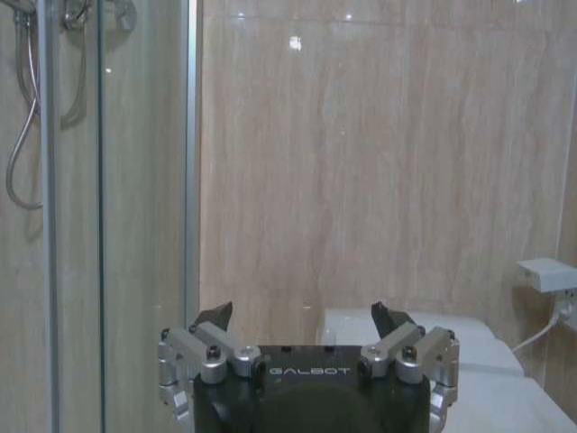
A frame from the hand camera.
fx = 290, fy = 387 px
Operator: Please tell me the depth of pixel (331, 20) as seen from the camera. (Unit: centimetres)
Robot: Around 82.8 cm
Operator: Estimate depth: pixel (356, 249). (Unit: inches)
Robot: Around 34.4 in
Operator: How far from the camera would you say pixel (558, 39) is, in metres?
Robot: Around 0.805 m
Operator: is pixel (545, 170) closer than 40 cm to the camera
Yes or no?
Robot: No
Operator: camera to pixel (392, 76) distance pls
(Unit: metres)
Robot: Around 0.827 m
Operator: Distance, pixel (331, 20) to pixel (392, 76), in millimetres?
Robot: Around 212 mm
